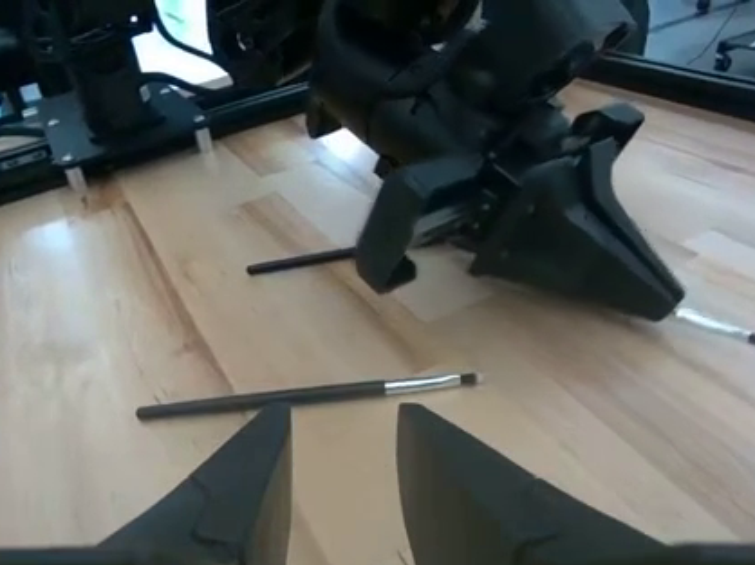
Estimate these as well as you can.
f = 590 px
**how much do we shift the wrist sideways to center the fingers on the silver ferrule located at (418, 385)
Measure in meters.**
0.040 to the right

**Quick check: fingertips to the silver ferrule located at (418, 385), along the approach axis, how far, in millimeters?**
122

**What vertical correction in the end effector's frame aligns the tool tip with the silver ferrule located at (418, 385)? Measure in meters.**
0.051 down

